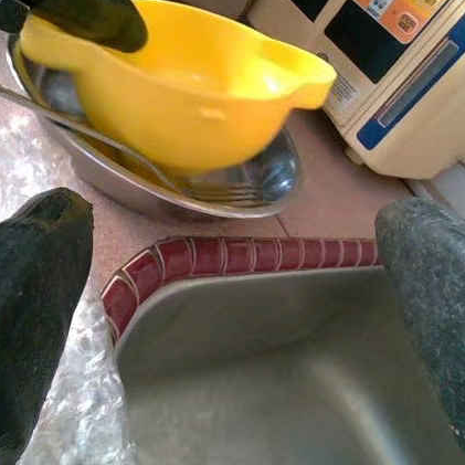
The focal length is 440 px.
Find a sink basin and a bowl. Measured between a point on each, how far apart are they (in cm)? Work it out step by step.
Sink basin: at (277, 368), depth ≈ 37.1 cm
Bowl: at (221, 81), depth ≈ 26.0 cm
Difference in the image plane ≈ 22.0 cm
Depth difference = 37.1 - 26.0 = 11.1 cm
Total distance = sqrt(difference in the image plane^2 + depth difference^2) = sqrt(22.0^2 + 11.1^2) = 24.6 cm
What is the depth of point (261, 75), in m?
0.253
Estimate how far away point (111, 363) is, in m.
0.114
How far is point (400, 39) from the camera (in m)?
0.313
